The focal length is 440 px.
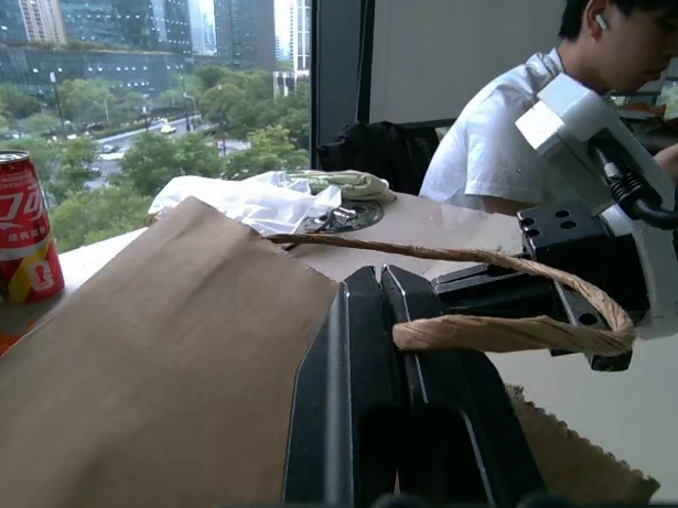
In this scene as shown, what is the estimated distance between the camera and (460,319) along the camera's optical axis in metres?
0.066

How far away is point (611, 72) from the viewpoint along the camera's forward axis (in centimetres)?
83.7

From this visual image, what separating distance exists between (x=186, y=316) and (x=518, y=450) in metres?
0.099

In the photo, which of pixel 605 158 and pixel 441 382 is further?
pixel 605 158

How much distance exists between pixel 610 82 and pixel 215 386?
3.278 feet

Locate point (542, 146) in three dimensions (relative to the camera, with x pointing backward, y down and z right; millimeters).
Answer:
(-159, -40, 75)

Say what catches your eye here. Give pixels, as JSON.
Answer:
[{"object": "white shirt", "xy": [509, 126]}]

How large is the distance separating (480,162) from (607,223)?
69.0 cm

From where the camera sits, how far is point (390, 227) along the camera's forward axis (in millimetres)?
670

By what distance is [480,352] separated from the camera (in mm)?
66

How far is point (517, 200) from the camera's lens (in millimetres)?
807

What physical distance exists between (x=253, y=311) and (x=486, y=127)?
80.5 cm

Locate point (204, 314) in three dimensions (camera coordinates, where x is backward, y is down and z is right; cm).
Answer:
(-12.8, 1.8, -3.9)

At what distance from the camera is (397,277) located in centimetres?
8.5

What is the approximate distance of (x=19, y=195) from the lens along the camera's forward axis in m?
0.416

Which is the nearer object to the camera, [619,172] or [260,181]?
[619,172]

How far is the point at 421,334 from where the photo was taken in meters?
0.065
